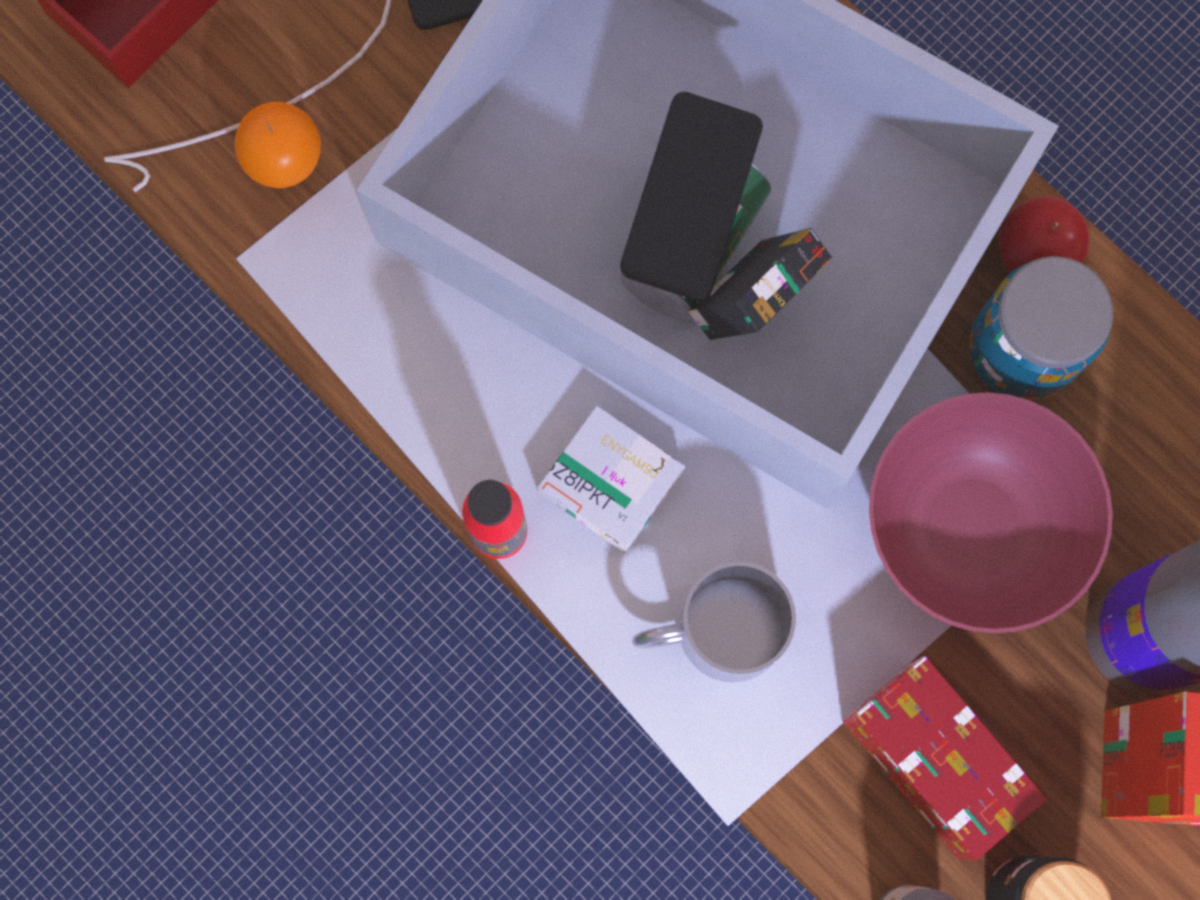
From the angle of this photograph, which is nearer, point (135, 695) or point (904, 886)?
point (904, 886)

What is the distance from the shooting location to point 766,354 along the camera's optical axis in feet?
4.735

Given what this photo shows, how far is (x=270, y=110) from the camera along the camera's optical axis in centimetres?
142.6

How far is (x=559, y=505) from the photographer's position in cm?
141.2

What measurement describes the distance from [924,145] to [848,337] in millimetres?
166

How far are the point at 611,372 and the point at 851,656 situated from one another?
274 millimetres

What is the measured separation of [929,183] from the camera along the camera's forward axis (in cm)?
147.0

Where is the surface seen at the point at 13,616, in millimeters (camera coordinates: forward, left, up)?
(2211, 680, -193)

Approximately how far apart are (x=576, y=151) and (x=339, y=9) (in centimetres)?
22.2

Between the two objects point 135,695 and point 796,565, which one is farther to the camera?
point 135,695

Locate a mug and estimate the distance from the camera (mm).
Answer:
(731,623), 1402 mm

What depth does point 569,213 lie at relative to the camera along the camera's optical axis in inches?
57.67

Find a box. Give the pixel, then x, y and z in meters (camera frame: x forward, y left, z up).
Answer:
[760,284], at (1.349, -0.114, 0.117)

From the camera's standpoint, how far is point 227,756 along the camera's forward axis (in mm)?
2180

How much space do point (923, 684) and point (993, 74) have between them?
1.221 meters

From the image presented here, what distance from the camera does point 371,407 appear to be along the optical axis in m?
1.438

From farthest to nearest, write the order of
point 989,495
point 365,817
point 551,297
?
point 365,817
point 989,495
point 551,297

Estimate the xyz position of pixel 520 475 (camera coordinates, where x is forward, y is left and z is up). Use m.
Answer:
(1.428, 0.059, -0.019)

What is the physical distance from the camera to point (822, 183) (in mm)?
1470
